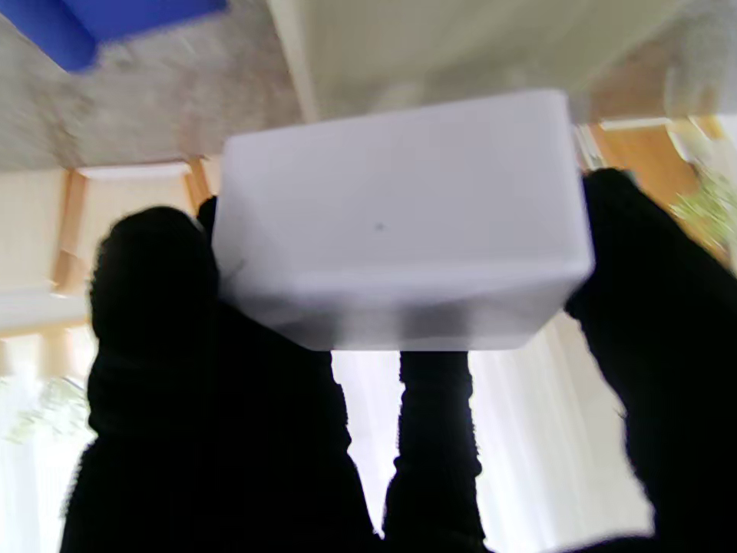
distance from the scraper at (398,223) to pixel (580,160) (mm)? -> About 662mm
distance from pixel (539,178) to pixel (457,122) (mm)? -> About 17mm
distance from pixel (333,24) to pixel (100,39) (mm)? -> About 137mm
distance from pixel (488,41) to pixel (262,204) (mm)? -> About 318mm
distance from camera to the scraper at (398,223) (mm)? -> About 73mm
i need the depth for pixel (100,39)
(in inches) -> About 8.7in
